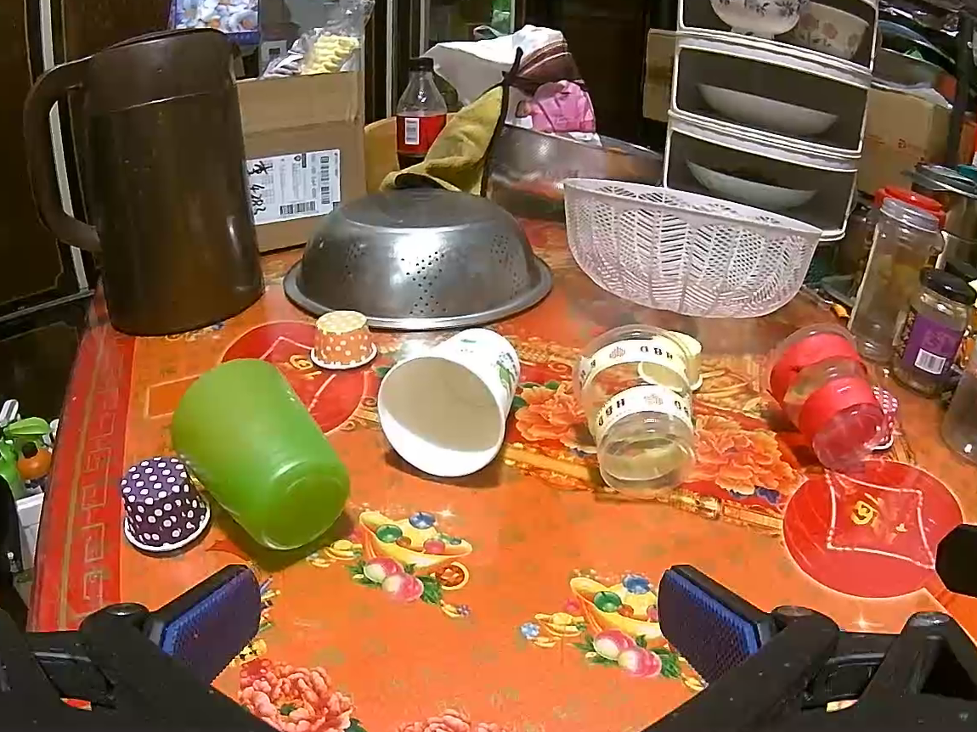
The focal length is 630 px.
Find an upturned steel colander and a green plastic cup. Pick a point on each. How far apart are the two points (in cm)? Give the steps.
Upturned steel colander: at (420, 262), depth ≈ 51.4 cm
Green plastic cup: at (259, 453), depth ≈ 27.8 cm
Gap across the image ≈ 15.9 cm
Depth gap = 51.4 − 27.8 = 23.6 cm
Distance = √(gap across the image² + depth gap²) = √(15.9² + 23.6²) = 28.5 cm
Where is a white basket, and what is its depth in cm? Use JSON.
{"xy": [688, 250], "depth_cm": 42.9}
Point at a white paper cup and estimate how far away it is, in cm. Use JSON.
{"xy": [450, 402], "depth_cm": 33.3}
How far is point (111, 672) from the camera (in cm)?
7.5
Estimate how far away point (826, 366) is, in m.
0.350
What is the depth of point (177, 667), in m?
0.078
